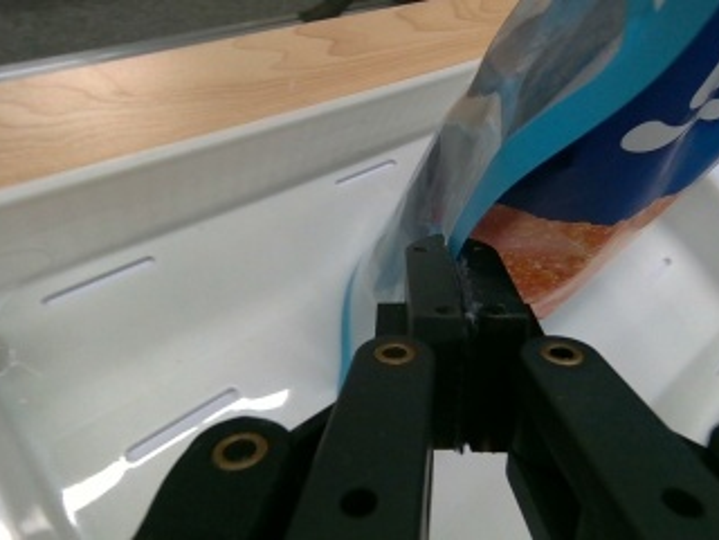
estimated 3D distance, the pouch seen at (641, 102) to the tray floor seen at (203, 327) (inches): 6
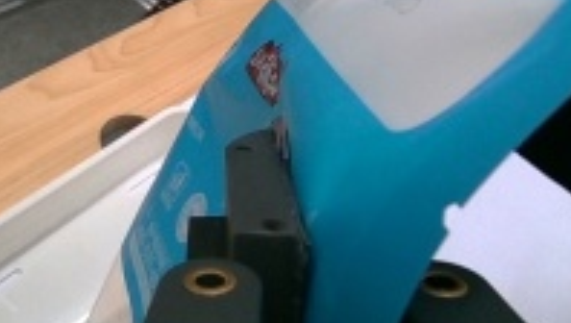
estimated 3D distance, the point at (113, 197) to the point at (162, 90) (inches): 5
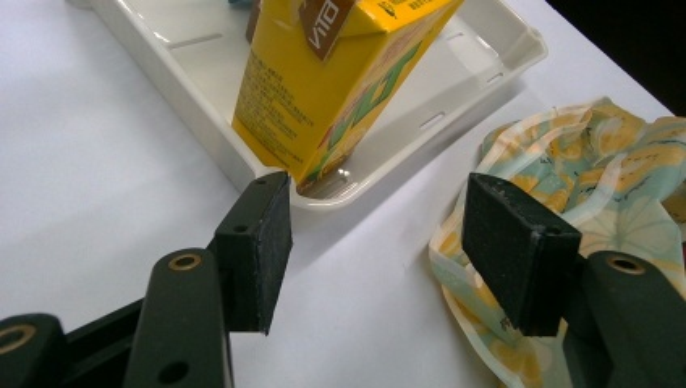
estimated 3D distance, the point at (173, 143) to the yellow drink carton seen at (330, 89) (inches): 4
